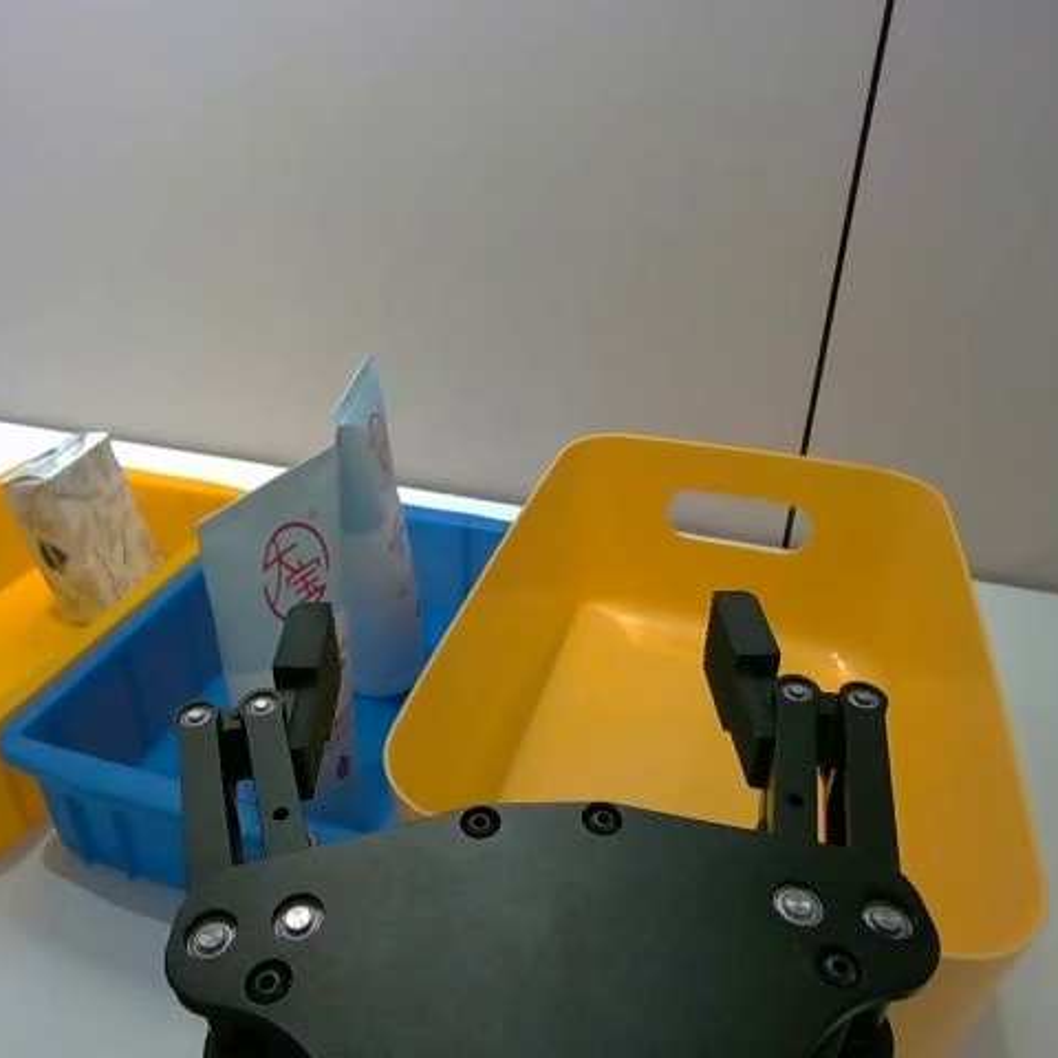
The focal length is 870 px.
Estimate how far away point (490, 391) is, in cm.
58.1
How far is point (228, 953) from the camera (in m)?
0.105
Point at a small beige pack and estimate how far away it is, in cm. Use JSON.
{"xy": [80, 527], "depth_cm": 47.7}
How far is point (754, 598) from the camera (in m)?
0.178
